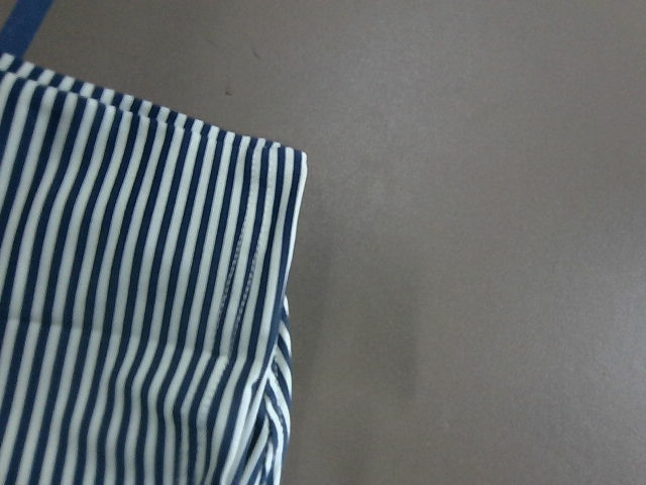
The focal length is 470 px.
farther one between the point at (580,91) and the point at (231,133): the point at (580,91)
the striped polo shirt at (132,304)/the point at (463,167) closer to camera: the striped polo shirt at (132,304)
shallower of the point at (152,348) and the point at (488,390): the point at (152,348)
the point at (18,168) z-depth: 15.3cm
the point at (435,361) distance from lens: 19.8cm
